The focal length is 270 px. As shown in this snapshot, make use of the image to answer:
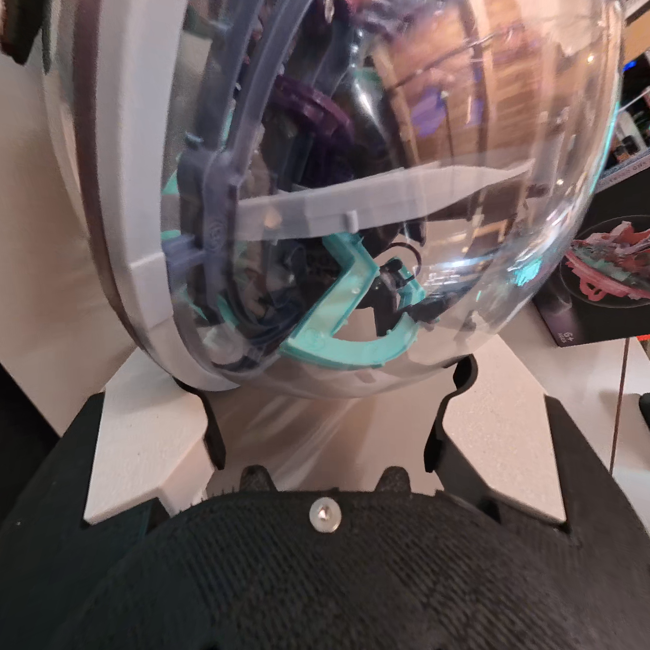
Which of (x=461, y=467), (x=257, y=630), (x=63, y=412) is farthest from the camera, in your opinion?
(x=63, y=412)

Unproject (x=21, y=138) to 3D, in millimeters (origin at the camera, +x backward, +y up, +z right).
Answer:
(-129, 88, -143)

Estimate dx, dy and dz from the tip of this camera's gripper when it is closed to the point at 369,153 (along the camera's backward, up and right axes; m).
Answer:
(0.102, 0.017, 0.008)

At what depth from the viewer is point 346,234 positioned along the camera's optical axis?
6.0cm

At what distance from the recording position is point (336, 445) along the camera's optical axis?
169mm

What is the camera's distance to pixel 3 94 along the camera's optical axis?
13.0 cm

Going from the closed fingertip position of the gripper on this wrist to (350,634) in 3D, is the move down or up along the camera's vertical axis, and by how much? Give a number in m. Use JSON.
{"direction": "down", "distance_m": 0.057}

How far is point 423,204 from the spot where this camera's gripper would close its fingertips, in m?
0.101

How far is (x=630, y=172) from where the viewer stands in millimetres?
254

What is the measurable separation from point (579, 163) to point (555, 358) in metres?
0.380

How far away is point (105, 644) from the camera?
1.44 inches

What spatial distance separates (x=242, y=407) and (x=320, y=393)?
2.99 inches

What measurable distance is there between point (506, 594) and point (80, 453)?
88 millimetres

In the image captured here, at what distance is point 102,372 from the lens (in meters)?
0.122

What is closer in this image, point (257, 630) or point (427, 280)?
point (257, 630)

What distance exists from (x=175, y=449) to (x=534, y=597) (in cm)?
7.1

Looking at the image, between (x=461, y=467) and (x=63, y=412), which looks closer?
(x=461, y=467)

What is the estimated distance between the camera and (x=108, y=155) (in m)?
0.038

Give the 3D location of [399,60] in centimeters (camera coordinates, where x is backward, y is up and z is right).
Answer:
(-4.8, 4.6, 1.3)

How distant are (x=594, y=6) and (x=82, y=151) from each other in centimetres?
9.7

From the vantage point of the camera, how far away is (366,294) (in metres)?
0.066

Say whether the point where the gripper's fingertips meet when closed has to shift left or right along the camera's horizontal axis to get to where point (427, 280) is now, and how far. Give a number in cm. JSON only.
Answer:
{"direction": "right", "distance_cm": 2.4}

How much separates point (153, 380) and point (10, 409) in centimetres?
7.6

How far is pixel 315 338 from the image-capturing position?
0.067m

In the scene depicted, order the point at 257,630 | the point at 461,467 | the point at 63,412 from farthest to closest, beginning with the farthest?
1. the point at 63,412
2. the point at 461,467
3. the point at 257,630

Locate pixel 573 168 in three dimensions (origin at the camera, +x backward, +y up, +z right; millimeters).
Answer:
(-61, 35, 56)

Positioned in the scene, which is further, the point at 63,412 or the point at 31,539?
the point at 63,412
